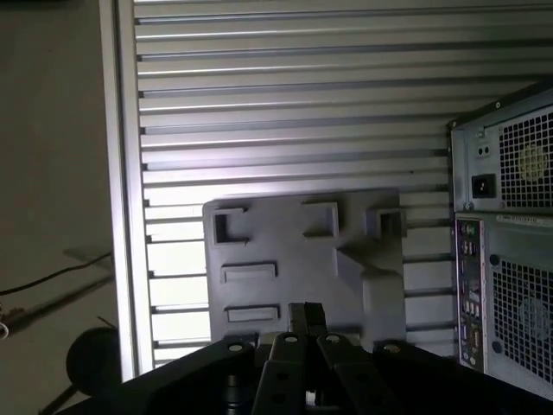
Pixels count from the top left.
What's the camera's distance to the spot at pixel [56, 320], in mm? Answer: 1187 mm
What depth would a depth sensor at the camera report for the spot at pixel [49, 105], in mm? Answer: 1171 mm
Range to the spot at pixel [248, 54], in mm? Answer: 374 mm
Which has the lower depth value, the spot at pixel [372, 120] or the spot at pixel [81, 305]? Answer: the spot at pixel [372, 120]
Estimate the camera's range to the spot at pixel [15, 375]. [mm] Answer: 1186 mm
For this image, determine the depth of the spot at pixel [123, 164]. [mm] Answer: 376 mm
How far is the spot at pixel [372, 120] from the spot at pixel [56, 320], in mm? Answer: 1290 mm
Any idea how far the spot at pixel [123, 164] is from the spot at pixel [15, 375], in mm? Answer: 1267 mm
